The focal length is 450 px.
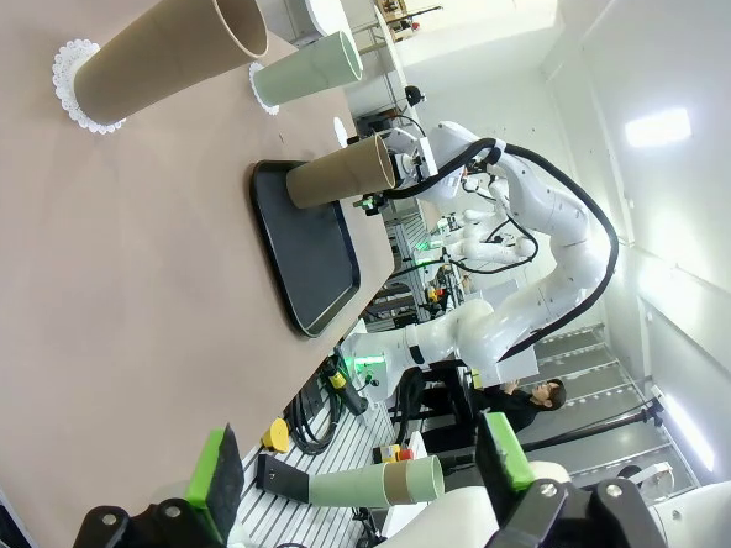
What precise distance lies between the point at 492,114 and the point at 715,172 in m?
2.90

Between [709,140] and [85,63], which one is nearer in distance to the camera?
[85,63]

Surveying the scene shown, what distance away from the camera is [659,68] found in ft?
9.57

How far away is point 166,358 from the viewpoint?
352mm

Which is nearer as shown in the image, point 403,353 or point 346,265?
point 346,265

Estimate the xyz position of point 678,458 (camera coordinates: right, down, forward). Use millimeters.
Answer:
(2980, 1743, 3271)

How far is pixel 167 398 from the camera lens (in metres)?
0.34

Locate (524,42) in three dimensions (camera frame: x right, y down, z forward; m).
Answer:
(1.804, -2.625, 4.414)

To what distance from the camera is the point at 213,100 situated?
0.55 m

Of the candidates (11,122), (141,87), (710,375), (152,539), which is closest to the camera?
(152,539)

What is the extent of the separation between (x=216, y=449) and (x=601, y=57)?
16.228 feet

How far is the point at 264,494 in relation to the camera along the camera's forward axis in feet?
2.10

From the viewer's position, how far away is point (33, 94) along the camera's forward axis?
25.7cm

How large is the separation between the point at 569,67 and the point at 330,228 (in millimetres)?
4993

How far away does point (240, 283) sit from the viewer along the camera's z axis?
0.50m

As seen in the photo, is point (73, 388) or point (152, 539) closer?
point (152, 539)

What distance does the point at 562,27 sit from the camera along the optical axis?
14.131ft

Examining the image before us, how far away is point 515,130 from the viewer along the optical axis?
16.609ft

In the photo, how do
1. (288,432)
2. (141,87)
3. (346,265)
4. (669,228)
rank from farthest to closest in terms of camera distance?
1. (669,228)
2. (346,265)
3. (288,432)
4. (141,87)

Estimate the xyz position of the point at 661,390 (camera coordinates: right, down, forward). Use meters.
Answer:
(3.101, 1.214, 3.884)

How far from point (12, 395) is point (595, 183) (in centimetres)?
547.2

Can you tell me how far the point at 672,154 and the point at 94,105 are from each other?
13.469ft

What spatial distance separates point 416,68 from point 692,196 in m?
3.16
